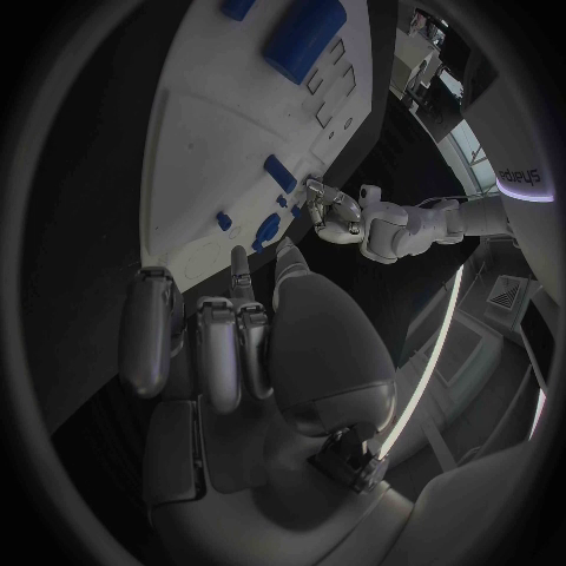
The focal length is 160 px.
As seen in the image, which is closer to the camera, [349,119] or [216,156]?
[216,156]

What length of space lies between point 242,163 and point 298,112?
9.0cm

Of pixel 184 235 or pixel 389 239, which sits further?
pixel 389 239

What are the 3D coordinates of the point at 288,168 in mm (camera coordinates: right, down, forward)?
(13, -142, 220)

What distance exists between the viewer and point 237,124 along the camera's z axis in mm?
94

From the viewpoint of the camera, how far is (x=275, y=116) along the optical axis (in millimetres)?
126

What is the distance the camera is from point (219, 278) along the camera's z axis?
0.34 m

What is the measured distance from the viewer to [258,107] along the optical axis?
10.6 centimetres

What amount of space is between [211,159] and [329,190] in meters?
0.23

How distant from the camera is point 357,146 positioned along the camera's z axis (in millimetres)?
394

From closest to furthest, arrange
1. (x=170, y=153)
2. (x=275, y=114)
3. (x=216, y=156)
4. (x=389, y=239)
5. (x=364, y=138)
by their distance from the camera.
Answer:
(x=170, y=153) → (x=216, y=156) → (x=275, y=114) → (x=389, y=239) → (x=364, y=138)

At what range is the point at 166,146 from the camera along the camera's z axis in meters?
0.07

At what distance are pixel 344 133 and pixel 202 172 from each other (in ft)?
0.96

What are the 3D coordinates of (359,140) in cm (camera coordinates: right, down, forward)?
(23.6, -33.9, 36.4)

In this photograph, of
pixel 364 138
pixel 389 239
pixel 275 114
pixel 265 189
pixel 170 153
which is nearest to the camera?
pixel 170 153

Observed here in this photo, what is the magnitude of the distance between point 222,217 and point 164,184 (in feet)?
0.24

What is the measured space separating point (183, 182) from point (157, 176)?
0.02 meters

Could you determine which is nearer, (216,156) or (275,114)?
(216,156)

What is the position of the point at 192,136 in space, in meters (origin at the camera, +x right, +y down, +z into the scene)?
(-0.056, -0.076, 0.076)

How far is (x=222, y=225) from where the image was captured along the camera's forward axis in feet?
0.51

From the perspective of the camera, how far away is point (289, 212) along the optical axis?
381 millimetres

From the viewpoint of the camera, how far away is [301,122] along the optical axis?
15.7cm

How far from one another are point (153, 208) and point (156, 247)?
3.4 cm
